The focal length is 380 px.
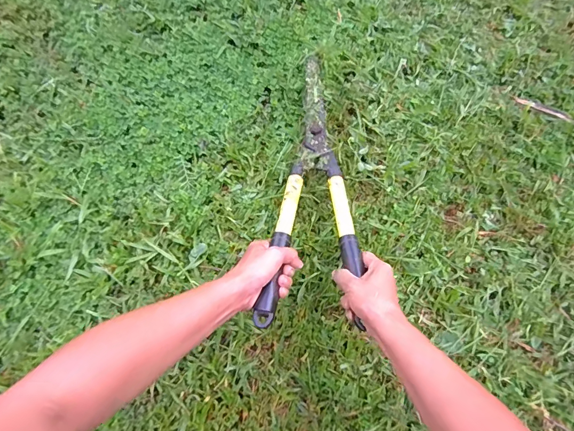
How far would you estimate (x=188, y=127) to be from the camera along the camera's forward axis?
2.348 feet

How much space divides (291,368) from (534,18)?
0.910m

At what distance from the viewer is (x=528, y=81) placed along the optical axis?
76.6 centimetres

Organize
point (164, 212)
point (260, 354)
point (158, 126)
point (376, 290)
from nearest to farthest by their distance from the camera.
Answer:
point (376, 290), point (260, 354), point (164, 212), point (158, 126)

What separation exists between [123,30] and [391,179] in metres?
0.631

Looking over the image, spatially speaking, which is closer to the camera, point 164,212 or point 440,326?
point 440,326

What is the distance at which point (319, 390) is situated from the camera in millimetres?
551

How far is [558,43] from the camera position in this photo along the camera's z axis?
0.810 m

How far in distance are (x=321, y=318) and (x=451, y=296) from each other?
8.54 inches

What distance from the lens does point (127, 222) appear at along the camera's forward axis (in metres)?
0.655

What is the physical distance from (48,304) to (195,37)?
56.6 centimetres

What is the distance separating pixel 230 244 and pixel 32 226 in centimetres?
33.7

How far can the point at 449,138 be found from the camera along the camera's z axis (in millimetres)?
705

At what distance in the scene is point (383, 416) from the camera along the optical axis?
533 millimetres

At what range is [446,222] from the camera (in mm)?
649

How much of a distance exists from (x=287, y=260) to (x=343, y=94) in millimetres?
385

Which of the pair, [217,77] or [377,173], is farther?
[217,77]

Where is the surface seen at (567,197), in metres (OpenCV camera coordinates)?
(0.517, -0.033, 0.664)

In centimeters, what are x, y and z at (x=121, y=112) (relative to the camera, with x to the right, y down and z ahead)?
(-31.1, -19.4, 73.6)

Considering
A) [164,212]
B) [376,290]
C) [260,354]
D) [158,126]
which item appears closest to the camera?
[376,290]

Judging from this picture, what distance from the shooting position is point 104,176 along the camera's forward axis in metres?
0.692

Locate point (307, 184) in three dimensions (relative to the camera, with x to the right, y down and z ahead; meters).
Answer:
(0.037, -0.055, 0.671)

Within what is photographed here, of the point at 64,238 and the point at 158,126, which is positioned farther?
the point at 158,126
